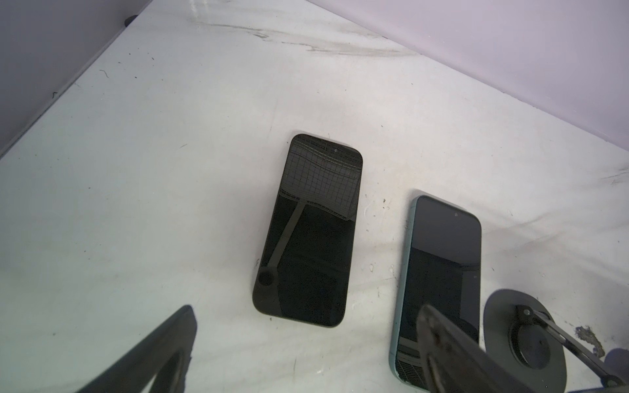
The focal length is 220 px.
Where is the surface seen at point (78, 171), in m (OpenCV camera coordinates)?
(-0.179, -0.016, 0.172)

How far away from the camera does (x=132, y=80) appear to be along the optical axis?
0.677 ft

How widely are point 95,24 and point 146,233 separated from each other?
0.243 meters

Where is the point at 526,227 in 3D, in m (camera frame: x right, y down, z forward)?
(0.239, 0.035, 0.242)

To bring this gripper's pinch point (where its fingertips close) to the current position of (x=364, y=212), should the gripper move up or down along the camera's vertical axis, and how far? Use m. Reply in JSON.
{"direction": "up", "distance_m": 0.034}

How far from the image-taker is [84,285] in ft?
0.492

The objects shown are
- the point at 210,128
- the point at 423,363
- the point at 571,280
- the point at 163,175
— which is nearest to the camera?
the point at 423,363

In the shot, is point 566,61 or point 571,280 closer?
point 571,280

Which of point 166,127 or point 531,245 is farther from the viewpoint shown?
point 531,245

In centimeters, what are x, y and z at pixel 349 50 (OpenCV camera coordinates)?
(5.1, -16.7, 27.7)

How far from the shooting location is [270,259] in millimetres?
175

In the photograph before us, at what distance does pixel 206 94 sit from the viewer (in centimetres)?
21.7

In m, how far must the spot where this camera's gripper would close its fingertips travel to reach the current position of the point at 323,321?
0.085

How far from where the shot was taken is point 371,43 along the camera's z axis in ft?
0.951

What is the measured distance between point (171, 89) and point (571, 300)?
1.443ft

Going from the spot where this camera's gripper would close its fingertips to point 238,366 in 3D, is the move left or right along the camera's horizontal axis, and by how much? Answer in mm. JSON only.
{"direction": "left", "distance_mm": 47}

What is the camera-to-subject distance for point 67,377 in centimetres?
13.4

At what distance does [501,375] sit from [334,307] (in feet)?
0.402

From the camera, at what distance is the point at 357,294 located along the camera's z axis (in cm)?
18.5

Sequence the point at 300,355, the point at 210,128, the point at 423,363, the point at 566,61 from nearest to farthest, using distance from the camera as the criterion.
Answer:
the point at 423,363, the point at 300,355, the point at 210,128, the point at 566,61

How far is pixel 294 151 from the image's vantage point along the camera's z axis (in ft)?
0.681

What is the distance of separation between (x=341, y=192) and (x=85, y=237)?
199 mm

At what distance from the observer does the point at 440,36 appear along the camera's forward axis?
31.3 cm

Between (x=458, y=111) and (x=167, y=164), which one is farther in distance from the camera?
(x=458, y=111)

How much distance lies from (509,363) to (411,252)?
0.118m

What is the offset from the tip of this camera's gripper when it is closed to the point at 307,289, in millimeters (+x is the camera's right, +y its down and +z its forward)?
(0, 19, 79)

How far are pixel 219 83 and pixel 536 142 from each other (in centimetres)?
39.7
